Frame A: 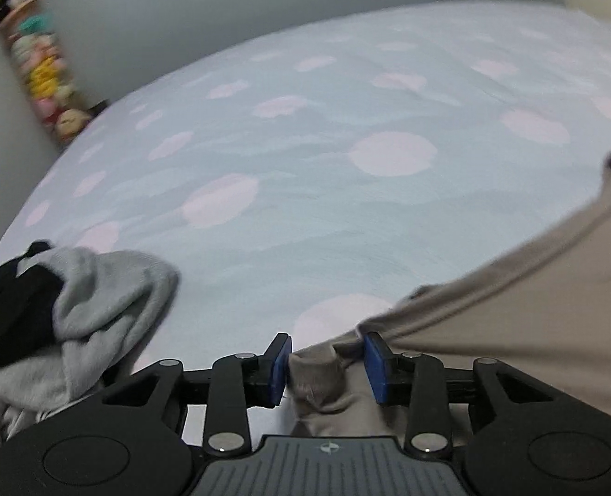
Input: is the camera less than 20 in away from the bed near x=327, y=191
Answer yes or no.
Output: yes
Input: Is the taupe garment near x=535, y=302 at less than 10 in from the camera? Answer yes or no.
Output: yes
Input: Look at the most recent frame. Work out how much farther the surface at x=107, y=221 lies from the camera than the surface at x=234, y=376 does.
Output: 9.7 in
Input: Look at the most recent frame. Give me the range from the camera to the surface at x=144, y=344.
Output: 7.9 in
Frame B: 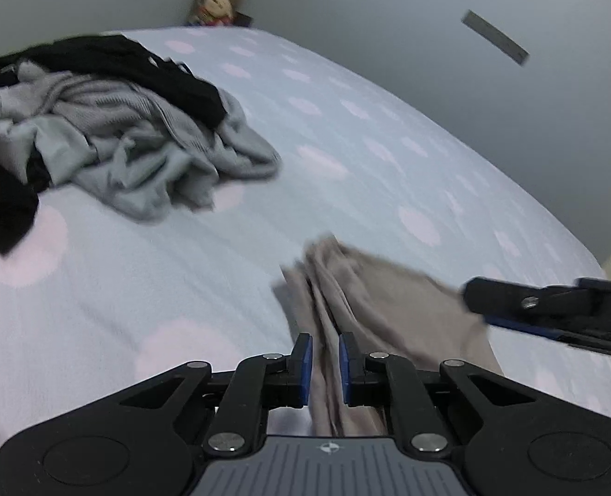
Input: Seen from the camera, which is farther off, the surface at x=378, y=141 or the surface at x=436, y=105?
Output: the surface at x=436, y=105
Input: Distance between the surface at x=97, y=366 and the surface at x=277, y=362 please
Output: 4.8 in
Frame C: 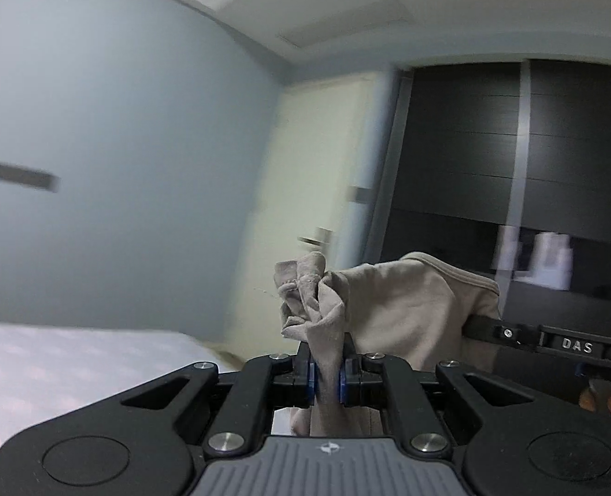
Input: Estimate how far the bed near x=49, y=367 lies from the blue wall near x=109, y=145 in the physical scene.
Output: 49.8 in
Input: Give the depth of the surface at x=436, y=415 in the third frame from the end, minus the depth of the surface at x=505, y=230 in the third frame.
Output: -50.5 in
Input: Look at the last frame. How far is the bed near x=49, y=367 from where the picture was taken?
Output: 28.1 in
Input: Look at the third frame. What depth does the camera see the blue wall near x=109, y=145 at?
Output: 61.5 in
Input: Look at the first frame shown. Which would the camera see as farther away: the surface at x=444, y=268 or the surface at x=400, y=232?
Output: the surface at x=400, y=232
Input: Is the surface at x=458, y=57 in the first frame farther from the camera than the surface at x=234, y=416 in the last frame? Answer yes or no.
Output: yes
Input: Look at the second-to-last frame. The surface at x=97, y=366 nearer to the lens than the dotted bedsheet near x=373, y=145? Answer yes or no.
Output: yes
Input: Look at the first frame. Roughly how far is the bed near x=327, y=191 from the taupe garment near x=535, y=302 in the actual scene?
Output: 6.6 in
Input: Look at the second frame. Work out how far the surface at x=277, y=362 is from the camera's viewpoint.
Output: 3.8 in
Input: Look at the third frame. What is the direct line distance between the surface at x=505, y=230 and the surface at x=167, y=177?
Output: 70.6 in
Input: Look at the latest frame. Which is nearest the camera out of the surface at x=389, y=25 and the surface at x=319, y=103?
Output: the surface at x=389, y=25
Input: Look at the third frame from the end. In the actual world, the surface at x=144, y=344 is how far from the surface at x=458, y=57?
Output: 20.6 in
